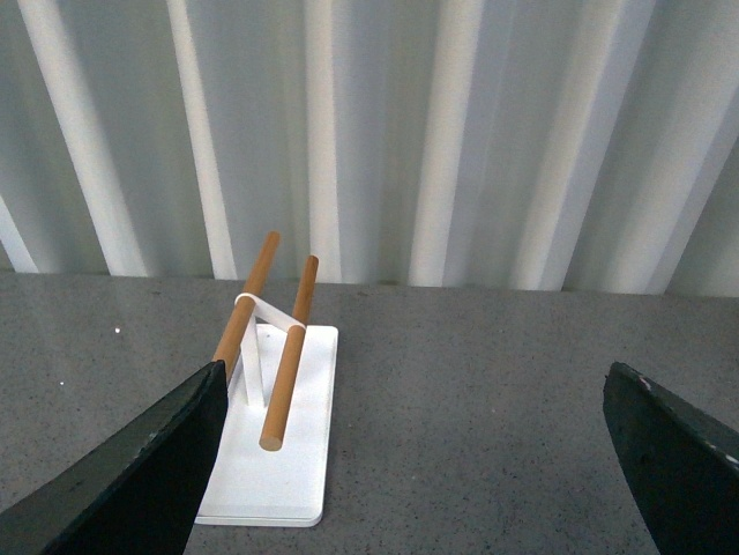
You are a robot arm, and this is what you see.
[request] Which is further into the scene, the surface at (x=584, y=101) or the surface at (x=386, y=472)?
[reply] the surface at (x=584, y=101)
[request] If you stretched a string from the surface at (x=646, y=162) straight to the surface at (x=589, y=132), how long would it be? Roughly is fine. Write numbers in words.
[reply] five inches
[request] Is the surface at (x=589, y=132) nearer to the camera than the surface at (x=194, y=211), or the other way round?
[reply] the surface at (x=589, y=132)
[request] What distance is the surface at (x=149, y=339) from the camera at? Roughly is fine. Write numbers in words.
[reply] twenty-two inches
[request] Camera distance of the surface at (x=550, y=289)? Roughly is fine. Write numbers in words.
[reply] twenty-eight inches
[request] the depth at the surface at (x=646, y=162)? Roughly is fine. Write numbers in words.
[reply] twenty-four inches
